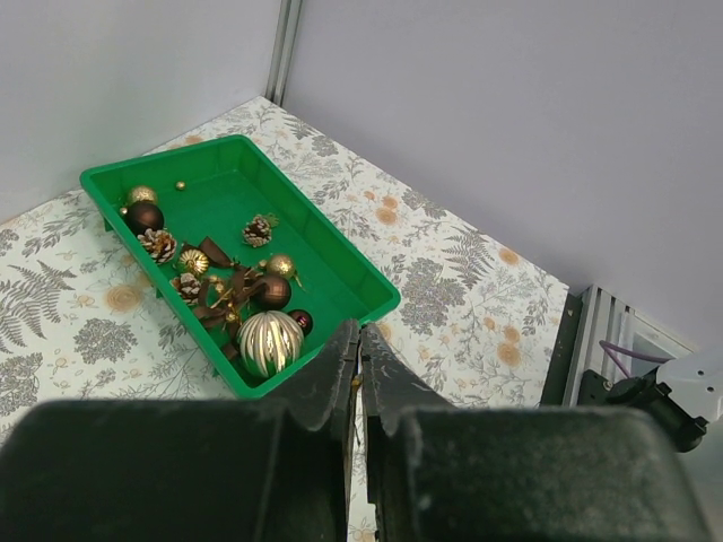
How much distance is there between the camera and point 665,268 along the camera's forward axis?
75.2 centimetres

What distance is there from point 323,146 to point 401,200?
185mm

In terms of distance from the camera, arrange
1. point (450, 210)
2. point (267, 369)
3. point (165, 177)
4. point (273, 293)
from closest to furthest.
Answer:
point (267, 369), point (273, 293), point (165, 177), point (450, 210)

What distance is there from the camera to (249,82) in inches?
32.59

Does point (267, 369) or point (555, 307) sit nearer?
point (267, 369)

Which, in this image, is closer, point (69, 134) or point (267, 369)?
point (267, 369)

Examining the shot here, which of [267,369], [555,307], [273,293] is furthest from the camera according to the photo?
[555,307]

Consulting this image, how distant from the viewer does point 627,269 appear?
0.79 m

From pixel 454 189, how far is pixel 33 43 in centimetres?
65.8

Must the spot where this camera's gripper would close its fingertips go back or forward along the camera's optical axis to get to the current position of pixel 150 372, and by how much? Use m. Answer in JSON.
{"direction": "forward", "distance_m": 0.333}

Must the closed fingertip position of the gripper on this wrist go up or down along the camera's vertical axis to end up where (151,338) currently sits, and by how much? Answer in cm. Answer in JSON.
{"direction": "down", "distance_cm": 5.4}

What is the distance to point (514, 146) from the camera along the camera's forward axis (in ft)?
2.46

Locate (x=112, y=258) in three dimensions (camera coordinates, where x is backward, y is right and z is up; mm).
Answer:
(-555, -318, 22)

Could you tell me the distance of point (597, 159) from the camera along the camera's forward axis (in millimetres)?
701

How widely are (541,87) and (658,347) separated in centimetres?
49.8

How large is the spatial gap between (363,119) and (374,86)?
6.9 cm

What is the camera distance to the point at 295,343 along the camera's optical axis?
1.599ft

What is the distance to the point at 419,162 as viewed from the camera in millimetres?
850

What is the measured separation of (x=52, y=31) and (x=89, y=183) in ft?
0.54

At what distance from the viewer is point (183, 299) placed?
51.9cm

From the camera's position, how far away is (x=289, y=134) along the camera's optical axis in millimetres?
833

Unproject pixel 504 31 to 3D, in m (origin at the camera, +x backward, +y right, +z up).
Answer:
(-0.655, 0.212, 0.367)

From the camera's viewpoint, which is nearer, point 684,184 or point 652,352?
point 684,184

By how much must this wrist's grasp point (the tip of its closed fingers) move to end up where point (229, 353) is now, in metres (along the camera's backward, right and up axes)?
(-0.326, -0.142, -0.066)

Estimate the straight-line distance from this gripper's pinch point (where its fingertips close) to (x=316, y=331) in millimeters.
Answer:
435

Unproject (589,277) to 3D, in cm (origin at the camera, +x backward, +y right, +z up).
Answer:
(-82.9, 42.8, -0.4)

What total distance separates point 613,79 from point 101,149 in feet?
2.41
